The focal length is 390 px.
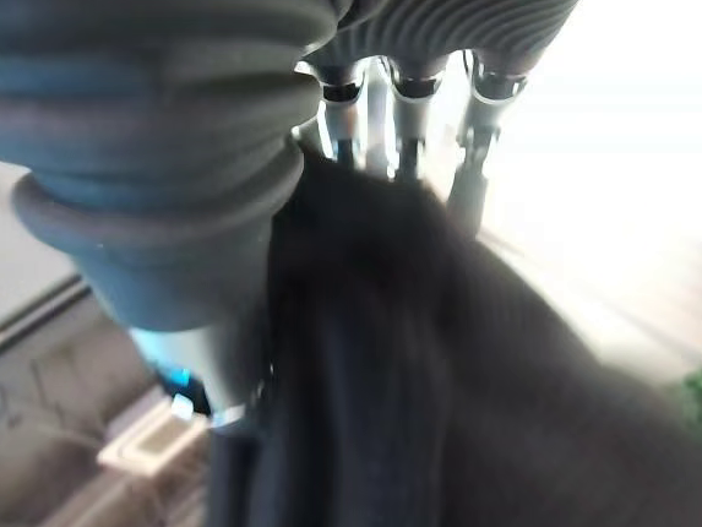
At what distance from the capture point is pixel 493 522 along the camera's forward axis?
0.083 m

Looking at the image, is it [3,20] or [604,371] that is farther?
[604,371]

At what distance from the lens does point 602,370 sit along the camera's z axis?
108mm

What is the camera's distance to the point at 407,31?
0.112 metres

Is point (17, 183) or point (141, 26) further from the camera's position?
point (17, 183)

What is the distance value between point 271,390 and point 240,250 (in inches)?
1.67

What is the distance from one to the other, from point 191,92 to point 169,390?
0.223 feet

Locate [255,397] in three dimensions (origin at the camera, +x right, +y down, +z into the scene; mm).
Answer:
(-24, 33, 94)

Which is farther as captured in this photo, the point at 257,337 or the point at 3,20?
the point at 257,337

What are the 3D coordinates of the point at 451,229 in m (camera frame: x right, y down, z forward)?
(0.031, -0.010, 0.120)

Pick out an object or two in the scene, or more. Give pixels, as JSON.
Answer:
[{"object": "cloth", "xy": [379, 371]}]

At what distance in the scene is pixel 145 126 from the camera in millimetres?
50

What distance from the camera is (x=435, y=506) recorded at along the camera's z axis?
0.264ft

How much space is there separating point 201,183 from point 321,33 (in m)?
0.029

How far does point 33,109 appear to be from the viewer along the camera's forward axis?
0.155 feet

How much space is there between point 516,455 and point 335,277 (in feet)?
0.202

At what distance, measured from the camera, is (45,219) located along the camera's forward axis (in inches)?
2.38

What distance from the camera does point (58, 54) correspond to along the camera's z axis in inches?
1.71
